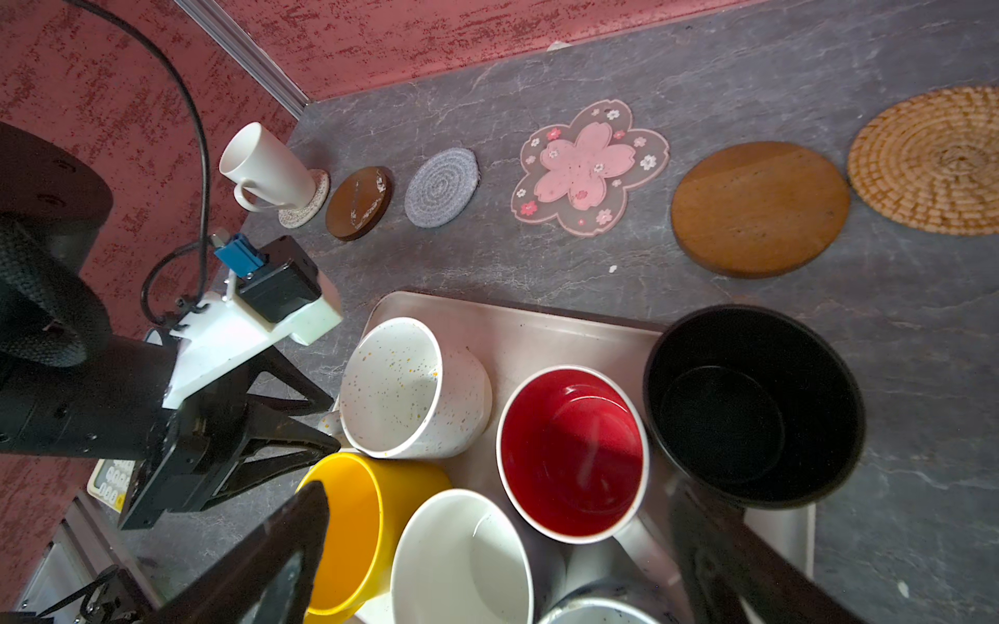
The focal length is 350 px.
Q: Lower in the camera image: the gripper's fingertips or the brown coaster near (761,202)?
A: The gripper's fingertips are lower in the camera image.
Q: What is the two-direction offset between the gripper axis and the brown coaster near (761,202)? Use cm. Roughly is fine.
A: Go 20cm to the right and 4cm up.
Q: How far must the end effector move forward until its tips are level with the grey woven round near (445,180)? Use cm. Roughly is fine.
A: About 39cm along the axis.
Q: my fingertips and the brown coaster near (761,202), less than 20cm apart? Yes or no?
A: No.
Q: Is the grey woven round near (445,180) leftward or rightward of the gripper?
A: Looks like left.
